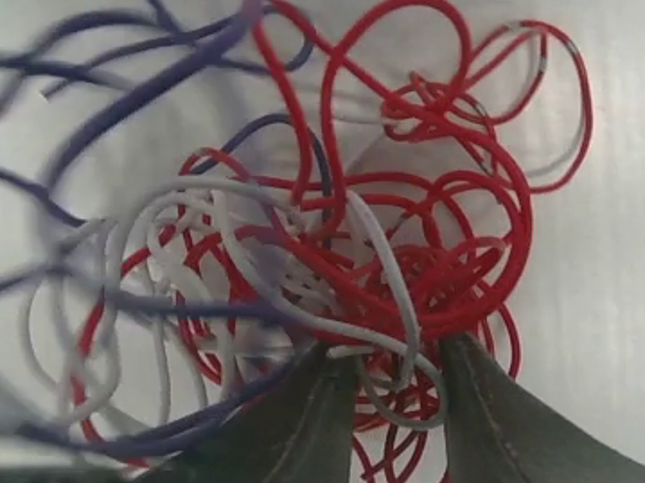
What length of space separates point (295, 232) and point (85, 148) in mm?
50

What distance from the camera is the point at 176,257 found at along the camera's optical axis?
155mm

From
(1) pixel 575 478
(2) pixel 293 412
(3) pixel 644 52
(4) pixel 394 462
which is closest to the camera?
(1) pixel 575 478

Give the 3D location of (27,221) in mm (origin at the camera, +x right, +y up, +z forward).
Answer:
(-64, 4, 161)

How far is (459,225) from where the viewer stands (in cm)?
14.4

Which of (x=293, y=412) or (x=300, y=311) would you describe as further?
(x=300, y=311)

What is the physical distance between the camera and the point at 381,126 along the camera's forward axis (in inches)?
5.68

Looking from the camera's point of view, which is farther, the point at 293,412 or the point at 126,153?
the point at 126,153

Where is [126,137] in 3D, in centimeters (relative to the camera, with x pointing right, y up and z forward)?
(-4.1, 2.2, 15.3)

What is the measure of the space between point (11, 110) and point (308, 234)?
0.070 m

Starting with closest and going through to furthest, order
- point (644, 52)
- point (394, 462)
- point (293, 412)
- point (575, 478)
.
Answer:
point (575, 478)
point (293, 412)
point (644, 52)
point (394, 462)

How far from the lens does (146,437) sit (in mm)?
165

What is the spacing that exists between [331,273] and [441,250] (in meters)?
0.023

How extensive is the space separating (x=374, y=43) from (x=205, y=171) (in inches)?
1.72

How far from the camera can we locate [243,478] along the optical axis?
7.4cm

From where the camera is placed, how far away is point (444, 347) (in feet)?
0.426

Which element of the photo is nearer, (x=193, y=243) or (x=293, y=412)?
(x=293, y=412)

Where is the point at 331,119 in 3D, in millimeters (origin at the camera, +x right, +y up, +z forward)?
(2, 24, 142)

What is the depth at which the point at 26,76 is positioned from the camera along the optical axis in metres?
0.155

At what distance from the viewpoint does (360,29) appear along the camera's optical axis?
14.2 centimetres

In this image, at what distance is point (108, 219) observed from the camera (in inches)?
6.12

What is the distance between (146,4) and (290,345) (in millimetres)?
76

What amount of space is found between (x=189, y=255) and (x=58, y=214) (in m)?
0.032
